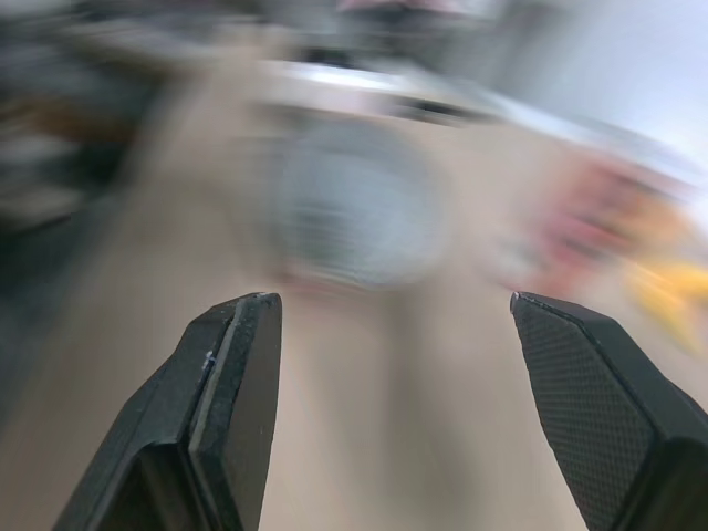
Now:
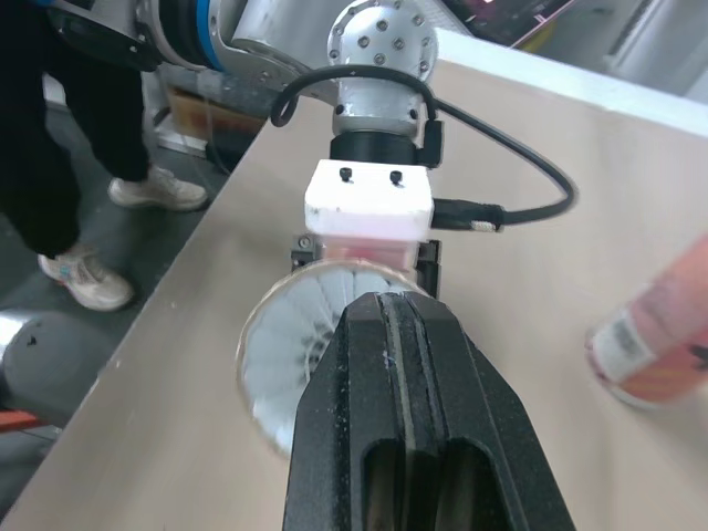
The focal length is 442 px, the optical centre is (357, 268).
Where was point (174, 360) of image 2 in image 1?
[126, 273]
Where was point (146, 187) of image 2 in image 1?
out of view
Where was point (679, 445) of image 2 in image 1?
hidden
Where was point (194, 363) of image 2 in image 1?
[148, 275]
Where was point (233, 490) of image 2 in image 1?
hidden
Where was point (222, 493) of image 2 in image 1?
hidden
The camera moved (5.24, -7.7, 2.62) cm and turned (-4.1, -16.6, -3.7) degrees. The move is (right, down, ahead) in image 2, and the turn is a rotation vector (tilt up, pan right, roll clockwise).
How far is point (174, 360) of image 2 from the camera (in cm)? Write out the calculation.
In image 1: (126, 273)
Lens distortion: small
Corrected for the turn = (126, 273) rotated by (4.1, 16.6, 3.7) degrees = (272, 233)
Shift in y = 233 − 360 = -127 px
Pixels from centre = 233 − 268 = -35 px
Depth = (focal length × move down − pixels from centre × move ahead) / shift = (442 × (-7.7) − (-35) × 2.62) / (-127) = (-3403.4 − (-91.7)) / (-127) = -3311.7 / (-127) = 26.1 cm
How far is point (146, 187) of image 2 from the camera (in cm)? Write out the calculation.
In image 1: out of view, so can't triangulate
Estimated depth ≈ 124.0 cm
